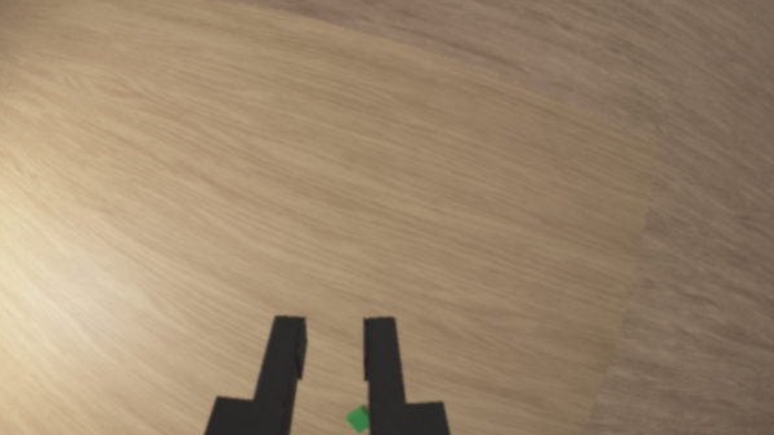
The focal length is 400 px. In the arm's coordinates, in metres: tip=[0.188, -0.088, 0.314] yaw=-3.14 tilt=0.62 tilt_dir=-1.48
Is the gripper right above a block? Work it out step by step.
Block: pixel (358, 418)
Where the gripper would land if lowered straight down: (365, 303)
Offset right in the picture ≈ -0.006 m
Offset up in the picture ≈ -0.123 m
Picture right, in the arm's axes = (cos(yaw), sin(yaw)) = (cos(-3.14), sin(-3.14)) = (-1.000, -0.002)
Picture up, in the arm's axes = (-sin(yaw), cos(yaw)) = (0.002, -1.000)
Move = offset right × picture right + offset up × picture up = -0.006 × (-1.000, -0.002) + (-0.123) × (0.002, -1.000) = (0.006, 0.123) m
New position = tip + move = (0.188, -0.088) + (0.006, 0.123) = (0.194, 0.035) m
Distance to move = √(0.006² + 0.123²) = 0.123 m
Lined up (within 0.02 m)? 0.123 ≥ 0.02, so no
